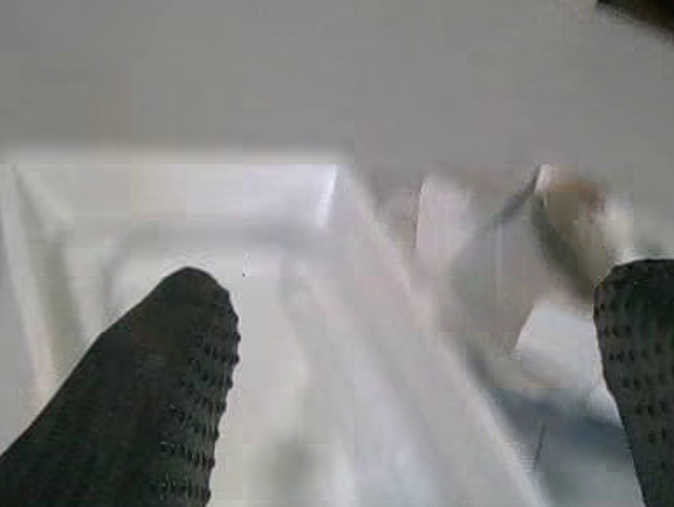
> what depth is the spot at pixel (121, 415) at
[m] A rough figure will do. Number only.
0.07
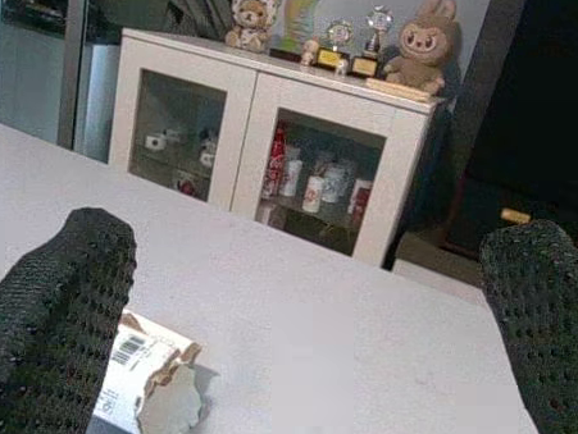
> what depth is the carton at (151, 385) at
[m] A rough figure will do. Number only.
0.30
